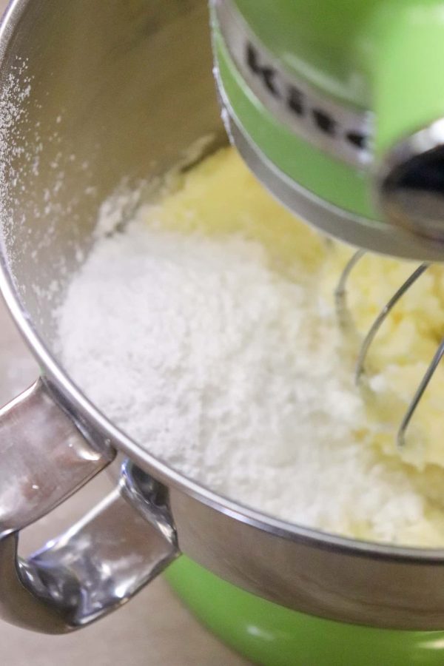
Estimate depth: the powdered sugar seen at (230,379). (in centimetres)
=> 45.9 centimetres.
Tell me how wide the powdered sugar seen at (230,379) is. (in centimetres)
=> 9.2 centimetres.
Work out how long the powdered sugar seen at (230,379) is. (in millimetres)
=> 170 millimetres.
